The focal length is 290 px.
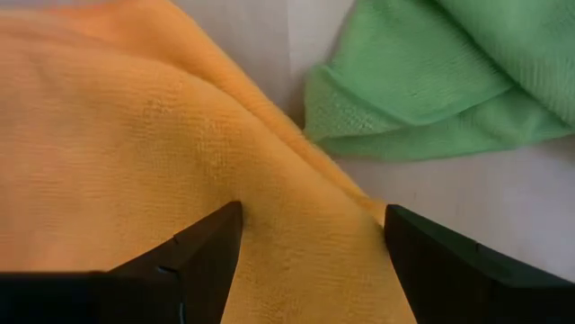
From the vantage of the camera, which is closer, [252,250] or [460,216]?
[252,250]

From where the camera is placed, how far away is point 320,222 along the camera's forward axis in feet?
0.351

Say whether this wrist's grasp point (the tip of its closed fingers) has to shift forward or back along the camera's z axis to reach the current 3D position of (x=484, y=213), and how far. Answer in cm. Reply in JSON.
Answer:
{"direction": "forward", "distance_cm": 4.9}

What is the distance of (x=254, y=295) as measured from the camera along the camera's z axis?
0.377 feet

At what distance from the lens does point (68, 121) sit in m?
0.111

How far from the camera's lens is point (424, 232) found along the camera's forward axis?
0.082 m

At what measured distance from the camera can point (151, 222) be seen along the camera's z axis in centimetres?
11.6

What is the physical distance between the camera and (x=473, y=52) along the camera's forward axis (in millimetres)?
114

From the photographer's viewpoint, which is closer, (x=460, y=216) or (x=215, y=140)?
(x=215, y=140)

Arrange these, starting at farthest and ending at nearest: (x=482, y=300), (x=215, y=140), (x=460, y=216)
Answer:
(x=460, y=216)
(x=215, y=140)
(x=482, y=300)

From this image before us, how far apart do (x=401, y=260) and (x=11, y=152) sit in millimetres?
150

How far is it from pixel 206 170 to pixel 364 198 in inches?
2.48

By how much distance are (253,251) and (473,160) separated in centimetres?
12.1

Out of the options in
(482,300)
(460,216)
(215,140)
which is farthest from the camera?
(460,216)

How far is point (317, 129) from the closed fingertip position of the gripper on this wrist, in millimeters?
33

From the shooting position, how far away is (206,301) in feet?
0.233

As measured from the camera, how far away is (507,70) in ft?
0.371

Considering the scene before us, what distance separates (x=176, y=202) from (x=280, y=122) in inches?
2.02

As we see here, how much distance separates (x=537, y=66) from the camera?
0.111 meters

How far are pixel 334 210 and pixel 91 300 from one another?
0.273ft

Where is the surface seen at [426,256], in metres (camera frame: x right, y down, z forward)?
(0.038, 0.026, 0.080)

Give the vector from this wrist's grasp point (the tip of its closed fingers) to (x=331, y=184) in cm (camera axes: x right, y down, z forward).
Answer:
(0.6, -1.0, 0.3)

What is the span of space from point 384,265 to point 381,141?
0.048 metres

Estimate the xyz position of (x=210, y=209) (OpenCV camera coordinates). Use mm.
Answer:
(-30, 18, 113)

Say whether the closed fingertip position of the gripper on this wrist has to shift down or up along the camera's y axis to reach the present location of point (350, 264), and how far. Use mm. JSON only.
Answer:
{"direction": "down", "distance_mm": 19}

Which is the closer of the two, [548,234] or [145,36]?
[145,36]

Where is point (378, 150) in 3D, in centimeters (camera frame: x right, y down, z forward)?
(3.7, -0.5, 11.9)
